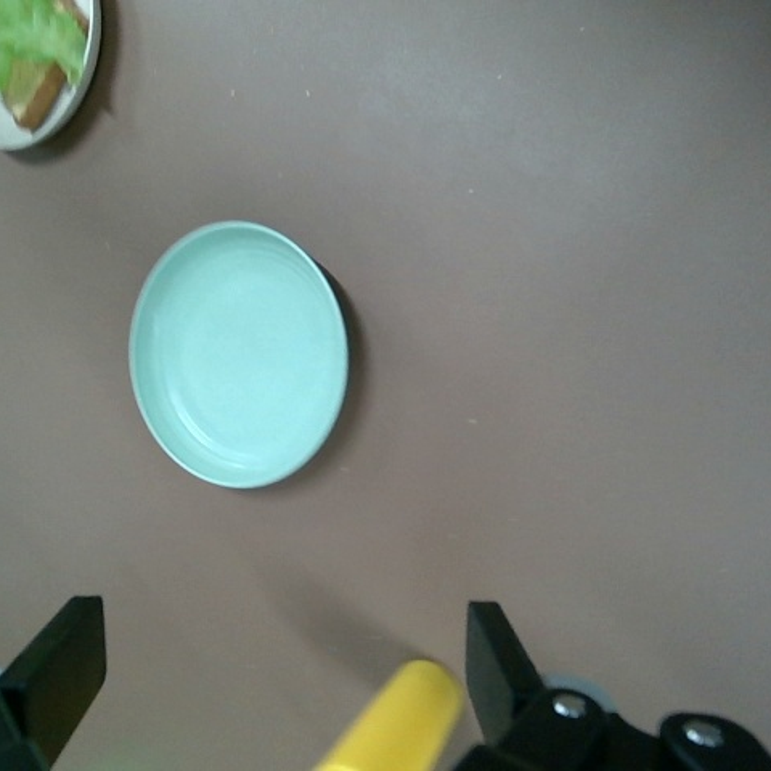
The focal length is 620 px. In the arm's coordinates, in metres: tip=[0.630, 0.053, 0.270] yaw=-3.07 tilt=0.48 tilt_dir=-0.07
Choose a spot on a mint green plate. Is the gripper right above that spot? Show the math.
Mint green plate: pixel (240, 354)
Spot straight below the gripper: (503, 460)
Error right in the image ≈ -0.202 m
Error up in the image ≈ 0.071 m
Image right, in the arm's axes = (cos(yaw), sin(yaw)) = (cos(-3.07), sin(-3.07)) = (-0.997, -0.072)
Image up, in the arm's axes = (-sin(yaw), cos(yaw)) = (0.072, -0.997)
Move = error right × image right + error up × image up = -0.202 × (-0.997, -0.072) + 0.071 × (0.072, -0.997) = (0.207, -0.056) m
Target = tip + move = (0.630, 0.053) + (0.207, -0.056) = (0.837, -0.003) m
Distance to move = √(0.207² + (-0.056)²) = 0.214 m
Lined up (within 0.02 m)? 0.214 ≥ 0.02, so no
